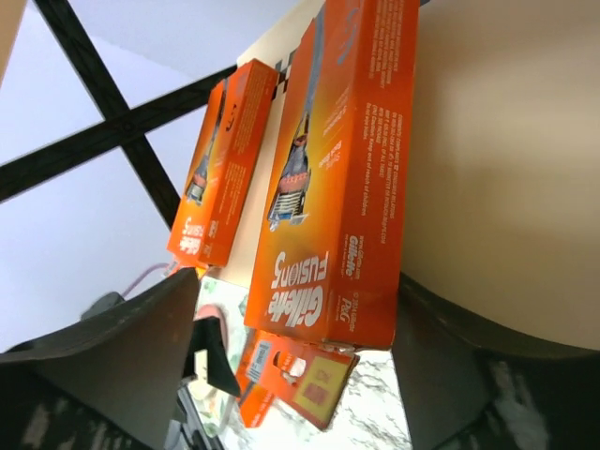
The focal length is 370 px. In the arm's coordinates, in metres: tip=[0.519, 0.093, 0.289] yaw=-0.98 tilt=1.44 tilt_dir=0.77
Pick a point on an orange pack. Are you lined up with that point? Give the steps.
Orange pack: pixel (202, 233)
Spot straight below the gripper: (287, 275)
Offset right in the picture ≈ -0.141 m
Offset up in the picture ≈ 0.080 m
Picture right, in the arm's axes = (cos(yaw), sin(yaw)) = (cos(-0.98), sin(-0.98)) = (0.557, -0.830)
Picture up, in the arm's axes = (-sin(yaw), cos(yaw)) = (0.830, 0.557)
Move = offset right × picture right + offset up × picture up = -0.141 × (0.557, -0.830) + 0.080 × (0.830, 0.557) = (-0.012, 0.162) m
New position = tip + move = (0.519, 0.093) + (-0.012, 0.162) = (0.507, 0.255) m
Length of the move = √((-0.012)² + 0.162²) = 0.162 m
Lined up (within 0.02 m)? 0.162 ≥ 0.02, so no
